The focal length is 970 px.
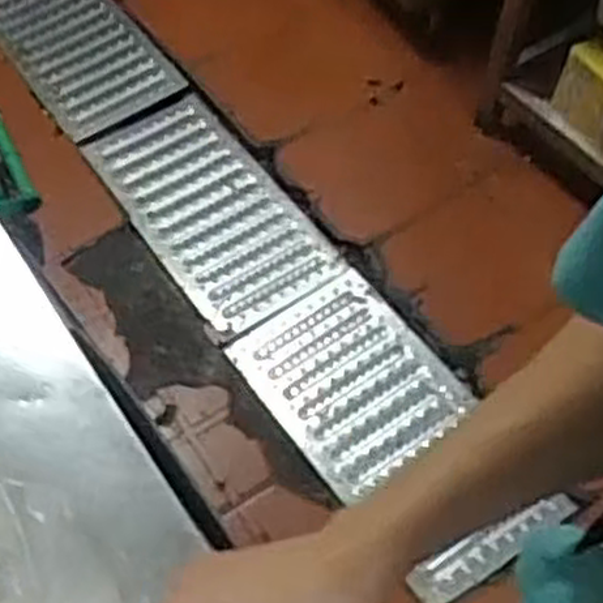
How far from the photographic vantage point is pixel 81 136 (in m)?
2.100

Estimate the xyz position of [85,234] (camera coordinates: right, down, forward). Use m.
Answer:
(-0.448, -0.139, 1.968)

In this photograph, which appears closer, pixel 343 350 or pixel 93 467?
pixel 93 467

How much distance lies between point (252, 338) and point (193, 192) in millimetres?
381

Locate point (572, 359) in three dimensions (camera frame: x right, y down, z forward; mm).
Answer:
(127, 27, 479)

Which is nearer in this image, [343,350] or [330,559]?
[330,559]

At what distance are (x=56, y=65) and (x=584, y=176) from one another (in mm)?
1173

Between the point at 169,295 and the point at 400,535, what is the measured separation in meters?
1.392

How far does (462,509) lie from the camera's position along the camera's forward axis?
484mm

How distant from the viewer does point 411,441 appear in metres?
1.696

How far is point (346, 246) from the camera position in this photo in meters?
1.860

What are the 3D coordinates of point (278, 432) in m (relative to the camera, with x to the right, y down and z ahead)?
(-0.041, 0.225, 1.691)

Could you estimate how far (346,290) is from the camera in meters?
1.809

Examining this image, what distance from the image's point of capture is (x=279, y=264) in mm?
1869

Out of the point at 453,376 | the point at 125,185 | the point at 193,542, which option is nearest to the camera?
the point at 193,542

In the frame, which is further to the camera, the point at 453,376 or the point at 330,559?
the point at 453,376

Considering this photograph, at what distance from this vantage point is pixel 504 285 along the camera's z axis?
68.12 inches

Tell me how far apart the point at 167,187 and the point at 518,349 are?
0.760 metres

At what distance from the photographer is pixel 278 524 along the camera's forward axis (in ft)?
5.004

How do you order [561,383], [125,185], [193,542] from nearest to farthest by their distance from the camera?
[561,383]
[193,542]
[125,185]

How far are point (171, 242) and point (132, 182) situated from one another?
18.3 centimetres

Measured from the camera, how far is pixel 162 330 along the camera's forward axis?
5.814ft

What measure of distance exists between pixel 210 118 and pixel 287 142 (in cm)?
17.3
